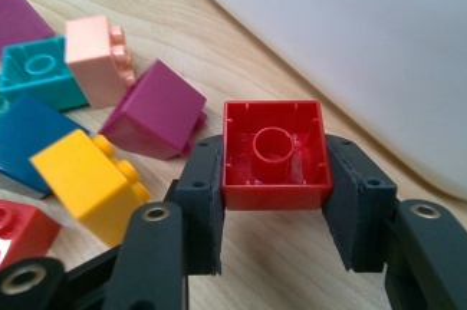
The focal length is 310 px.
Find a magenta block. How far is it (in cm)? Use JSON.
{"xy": [153, 121], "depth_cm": 12.4}
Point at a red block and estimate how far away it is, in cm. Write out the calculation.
Pixel: (275, 174)
Edges: (276, 101), (276, 208)
Apparent size = 208 - 101 = 107 px
Real size ≈ 3.3 cm
Distance from the camera = focal length * real size / apparent size = 310 * 3.3 / 107 = 9.6 cm
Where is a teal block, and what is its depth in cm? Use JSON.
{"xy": [36, 73], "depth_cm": 14.3}
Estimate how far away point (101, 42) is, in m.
0.141
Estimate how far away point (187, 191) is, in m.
0.070
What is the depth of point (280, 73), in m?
0.174
